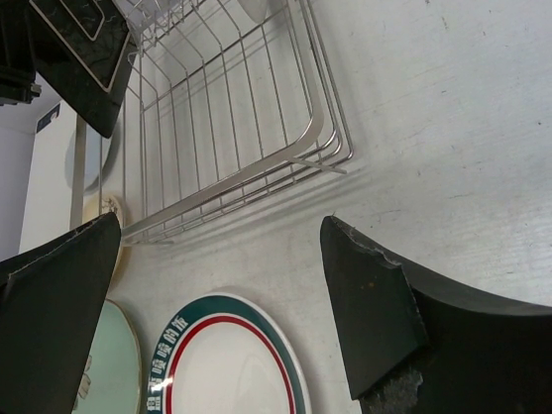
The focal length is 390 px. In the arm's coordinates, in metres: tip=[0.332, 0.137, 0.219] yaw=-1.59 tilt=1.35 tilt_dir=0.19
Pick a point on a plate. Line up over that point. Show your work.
Plate: pixel (225, 359)
Spot straight below the gripper: (410, 280)
Gap right in the image ≈ -0.183 m
Gap up in the image ≈ -0.060 m
Image right, in the arm's axes = (cos(yaw), sin(yaw)) = (cos(-1.59), sin(-1.59)) = (-0.019, -1.000)
Image up, in the arm's axes = (-sin(yaw), cos(yaw)) = (1.000, -0.019)
Move = gap right * image right + gap up * image up = -0.183 * (-0.019, -1.000) + (-0.060) * (1.000, -0.019) = (-0.057, 0.184) m
Goal = tip + move = (0.332, 0.137) + (-0.057, 0.184) = (0.275, 0.321) m
Length of the move = sqrt((-0.057)^2 + 0.184^2) = 0.193 m
Lined up before moving (within 0.02 m)? 0.193 >= 0.02, so no
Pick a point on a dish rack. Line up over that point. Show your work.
Dish rack: pixel (242, 117)
Spot straight below the gripper: (410, 280)
Gap right in the image ≈ -0.155 m
Gap up in the image ≈ 0.197 m
Image right, in the arm's axes = (cos(yaw), sin(yaw)) = (cos(-1.59), sin(-1.59)) = (-0.019, -1.000)
Image up, in the arm's axes = (-sin(yaw), cos(yaw)) = (1.000, -0.019)
Move = gap right * image right + gap up * image up = -0.155 * (-0.019, -1.000) + 0.197 * (1.000, -0.019) = (0.200, 0.151) m
Goal = tip + move = (0.332, 0.137) + (0.200, 0.151) = (0.532, 0.288) m
Length of the move = sqrt(0.200^2 + 0.151^2) = 0.251 m
Lined up before moving (within 0.02 m)? 0.251 >= 0.02, so no
